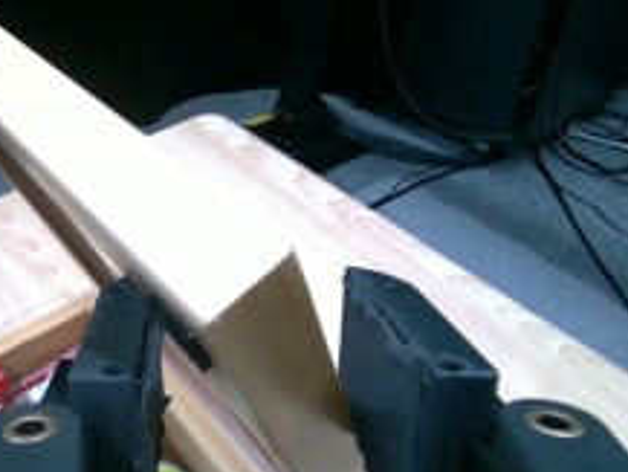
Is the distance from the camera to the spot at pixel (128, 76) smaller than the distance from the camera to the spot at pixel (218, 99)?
yes

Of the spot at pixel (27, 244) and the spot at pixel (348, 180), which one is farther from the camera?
the spot at pixel (348, 180)

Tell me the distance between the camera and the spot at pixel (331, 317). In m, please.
about 0.45 meters

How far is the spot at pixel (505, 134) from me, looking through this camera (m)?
about 1.70 meters

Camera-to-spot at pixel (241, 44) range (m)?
about 1.61 meters

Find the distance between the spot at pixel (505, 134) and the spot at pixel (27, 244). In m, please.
about 1.43 meters

